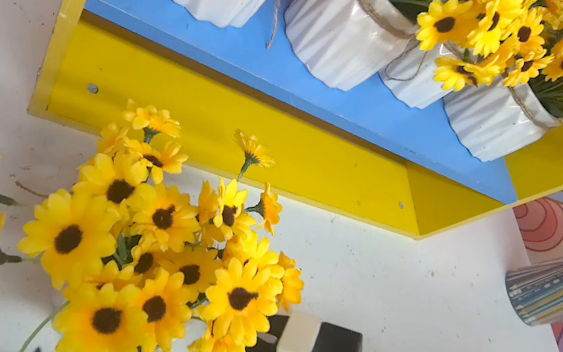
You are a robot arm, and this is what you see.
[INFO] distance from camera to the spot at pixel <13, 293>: 27 cm.
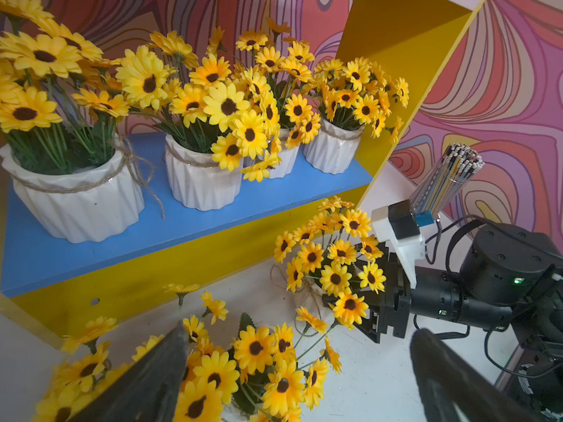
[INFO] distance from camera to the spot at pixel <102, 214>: 24 cm.
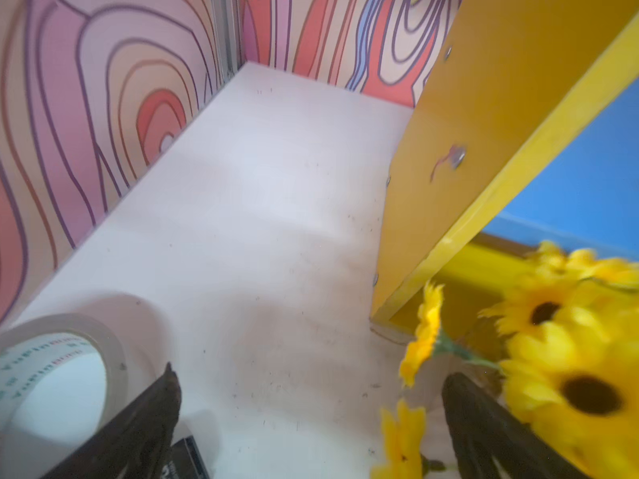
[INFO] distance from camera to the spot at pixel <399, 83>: 44 cm.
